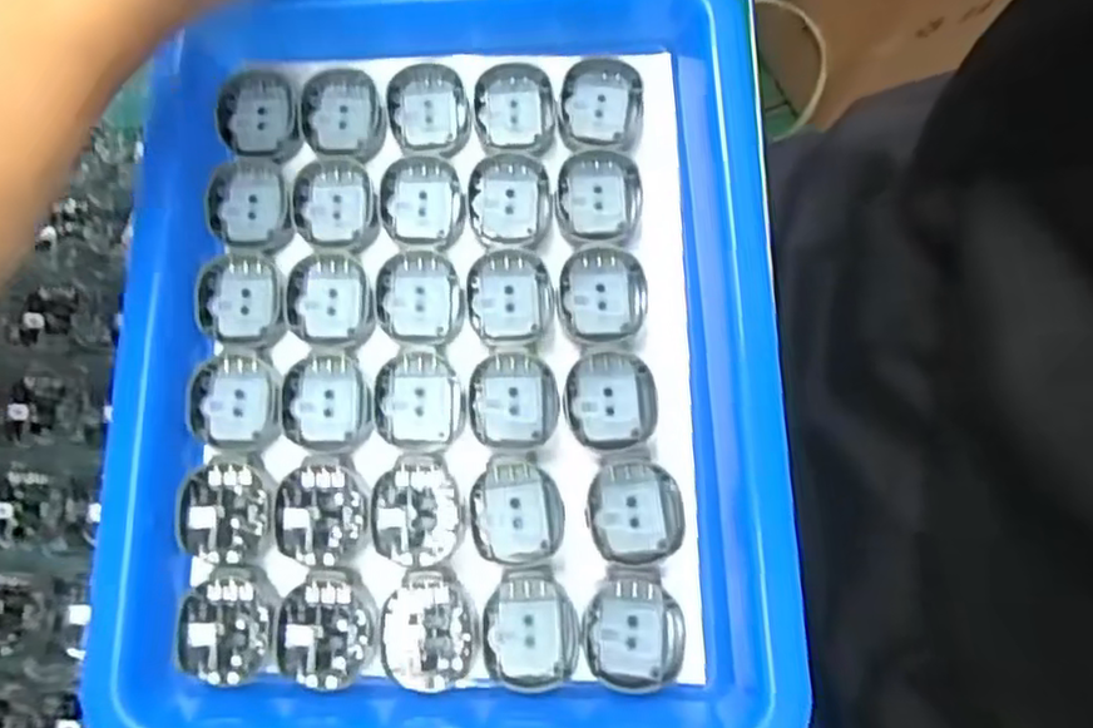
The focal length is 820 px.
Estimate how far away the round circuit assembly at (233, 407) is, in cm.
22.6
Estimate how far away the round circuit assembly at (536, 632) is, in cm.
20.7
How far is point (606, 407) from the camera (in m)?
0.219
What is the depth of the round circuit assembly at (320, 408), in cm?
22.6
